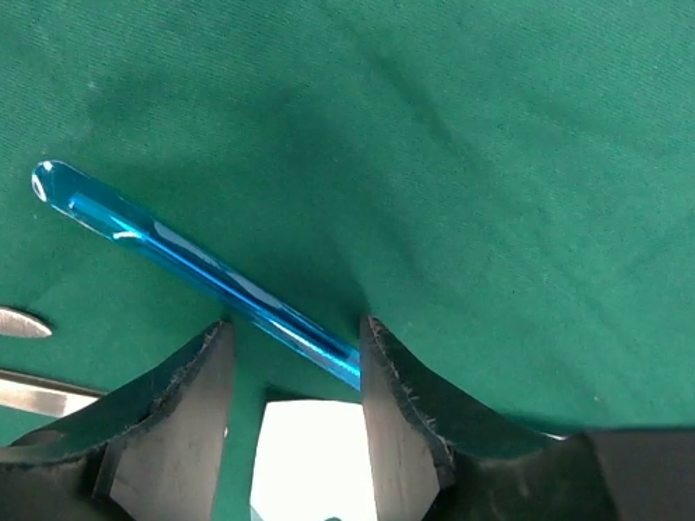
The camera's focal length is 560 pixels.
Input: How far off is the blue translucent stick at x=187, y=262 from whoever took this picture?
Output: About 13.6 centimeters from the camera.
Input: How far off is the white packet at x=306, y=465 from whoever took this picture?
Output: About 17.3 centimeters from the camera.
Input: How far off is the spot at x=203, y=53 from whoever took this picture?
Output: About 11.5 centimeters from the camera.
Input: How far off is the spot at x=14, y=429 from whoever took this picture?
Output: About 15.6 centimeters from the camera.
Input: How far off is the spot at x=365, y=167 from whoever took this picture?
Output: About 13.1 centimeters from the camera.
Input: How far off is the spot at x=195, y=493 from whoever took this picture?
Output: About 10.1 centimeters from the camera.
